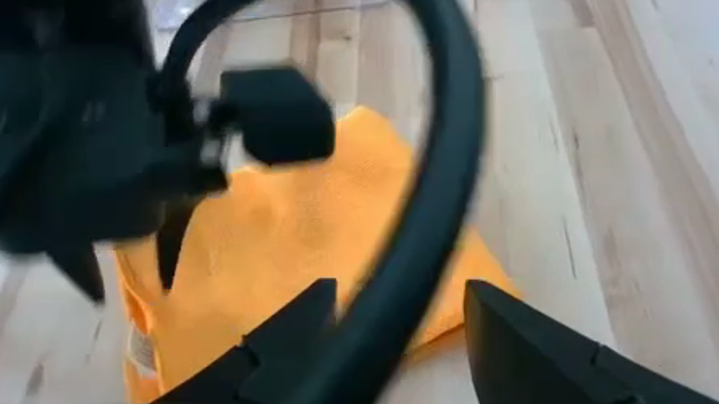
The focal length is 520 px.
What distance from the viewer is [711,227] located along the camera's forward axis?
0.918 feet

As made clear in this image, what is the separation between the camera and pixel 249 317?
0.905 feet

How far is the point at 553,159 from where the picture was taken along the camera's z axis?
32.1 cm

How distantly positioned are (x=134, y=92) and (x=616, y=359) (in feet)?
0.455

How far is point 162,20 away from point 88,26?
0.336 m

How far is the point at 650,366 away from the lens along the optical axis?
243 millimetres

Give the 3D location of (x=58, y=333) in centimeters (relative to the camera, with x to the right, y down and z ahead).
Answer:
(-17.3, 7.6, 29.6)

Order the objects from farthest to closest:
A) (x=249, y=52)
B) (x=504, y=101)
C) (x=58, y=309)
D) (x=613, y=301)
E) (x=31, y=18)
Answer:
(x=249, y=52)
(x=504, y=101)
(x=58, y=309)
(x=613, y=301)
(x=31, y=18)

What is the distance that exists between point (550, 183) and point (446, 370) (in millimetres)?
130

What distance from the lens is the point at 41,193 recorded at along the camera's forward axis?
13.6 cm

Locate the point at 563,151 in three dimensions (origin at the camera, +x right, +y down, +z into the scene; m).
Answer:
(0.125, -0.031, 0.323)

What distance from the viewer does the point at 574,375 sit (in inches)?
2.58

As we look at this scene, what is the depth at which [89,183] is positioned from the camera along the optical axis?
0.137 metres

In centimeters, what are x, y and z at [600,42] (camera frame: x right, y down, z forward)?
(17.1, -11.3, 37.4)

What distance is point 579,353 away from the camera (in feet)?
0.237

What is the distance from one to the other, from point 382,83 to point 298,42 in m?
0.088

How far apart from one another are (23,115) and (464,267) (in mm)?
212

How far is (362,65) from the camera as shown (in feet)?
1.294

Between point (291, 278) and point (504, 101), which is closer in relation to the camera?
point (291, 278)

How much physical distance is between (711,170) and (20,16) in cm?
33.9

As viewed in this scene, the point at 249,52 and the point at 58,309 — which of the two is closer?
the point at 58,309

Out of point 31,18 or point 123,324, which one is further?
point 123,324

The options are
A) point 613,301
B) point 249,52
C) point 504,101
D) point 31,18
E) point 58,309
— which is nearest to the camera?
point 31,18
